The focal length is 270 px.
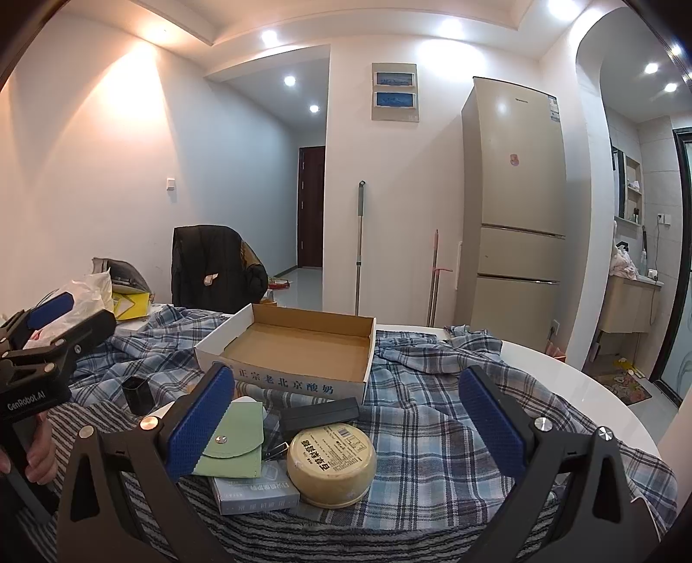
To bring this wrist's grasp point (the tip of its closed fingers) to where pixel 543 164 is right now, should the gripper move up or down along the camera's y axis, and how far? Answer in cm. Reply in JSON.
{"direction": "up", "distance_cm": 66.8}

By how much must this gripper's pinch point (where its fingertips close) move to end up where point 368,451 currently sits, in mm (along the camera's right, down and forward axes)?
(17, 89, 50)

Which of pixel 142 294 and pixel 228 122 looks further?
pixel 228 122

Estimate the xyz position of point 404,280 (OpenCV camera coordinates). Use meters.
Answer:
(0.395, -0.059, 1.751)

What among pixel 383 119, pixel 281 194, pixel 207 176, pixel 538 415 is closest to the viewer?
pixel 538 415

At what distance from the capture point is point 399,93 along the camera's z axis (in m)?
1.438

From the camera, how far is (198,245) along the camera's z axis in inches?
55.80

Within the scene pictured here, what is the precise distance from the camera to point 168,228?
176.5 centimetres

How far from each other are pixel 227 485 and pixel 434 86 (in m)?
2.096

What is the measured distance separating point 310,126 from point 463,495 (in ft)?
15.162

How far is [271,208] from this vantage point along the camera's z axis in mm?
3556

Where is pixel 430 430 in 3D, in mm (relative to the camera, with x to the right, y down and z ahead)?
(93, 153, 250)

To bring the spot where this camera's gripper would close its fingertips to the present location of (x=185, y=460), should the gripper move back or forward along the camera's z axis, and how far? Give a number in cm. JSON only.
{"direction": "back", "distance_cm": 7.1}

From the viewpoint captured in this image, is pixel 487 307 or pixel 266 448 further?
pixel 487 307

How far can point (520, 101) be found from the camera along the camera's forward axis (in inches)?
35.00

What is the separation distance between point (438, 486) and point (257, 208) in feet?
11.352

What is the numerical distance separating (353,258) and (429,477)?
1651 mm

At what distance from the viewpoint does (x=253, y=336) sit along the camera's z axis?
1.474 ft

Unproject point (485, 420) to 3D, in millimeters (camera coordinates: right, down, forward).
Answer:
(49, 46, 76)

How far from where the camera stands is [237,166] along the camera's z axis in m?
2.593

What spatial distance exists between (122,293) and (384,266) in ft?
4.964

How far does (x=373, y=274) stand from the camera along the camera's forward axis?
1789 mm

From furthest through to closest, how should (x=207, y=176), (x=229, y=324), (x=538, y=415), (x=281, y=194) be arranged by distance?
(x=281, y=194), (x=207, y=176), (x=229, y=324), (x=538, y=415)

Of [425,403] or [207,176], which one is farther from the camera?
[207,176]

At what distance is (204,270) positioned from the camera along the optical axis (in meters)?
1.465

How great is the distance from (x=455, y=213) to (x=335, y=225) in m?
0.808

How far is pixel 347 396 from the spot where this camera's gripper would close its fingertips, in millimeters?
184
